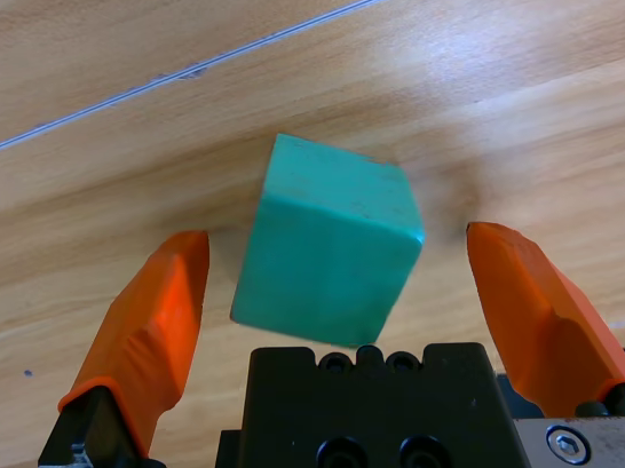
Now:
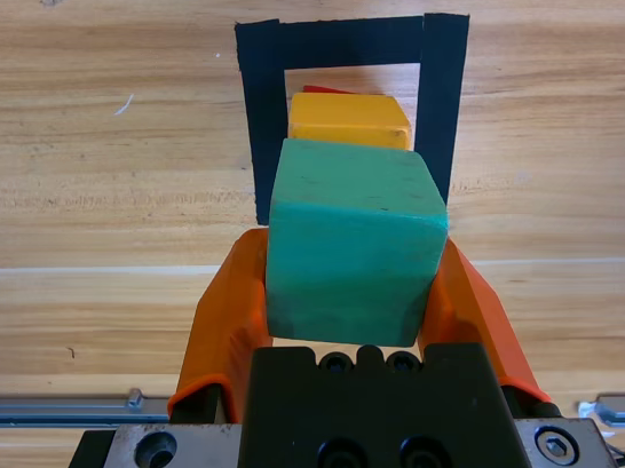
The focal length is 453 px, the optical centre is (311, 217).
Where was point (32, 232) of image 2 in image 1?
out of view
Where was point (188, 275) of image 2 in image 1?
out of view
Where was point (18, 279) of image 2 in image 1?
out of view
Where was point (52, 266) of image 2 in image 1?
out of view
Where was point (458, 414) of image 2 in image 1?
on the gripper
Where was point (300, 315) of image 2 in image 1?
moved
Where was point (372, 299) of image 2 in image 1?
moved
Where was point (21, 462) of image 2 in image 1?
out of view
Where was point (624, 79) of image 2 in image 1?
out of view
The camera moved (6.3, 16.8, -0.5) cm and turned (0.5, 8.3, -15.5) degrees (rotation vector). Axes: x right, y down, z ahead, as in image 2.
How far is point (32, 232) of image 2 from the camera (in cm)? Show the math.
Match in image 1: out of view, so can't triangulate
Depth by eye ≈ 25.6 cm
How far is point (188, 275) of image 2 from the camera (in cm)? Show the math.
Match in image 1: out of view, so can't triangulate
Depth by eye ≈ 26.8 cm
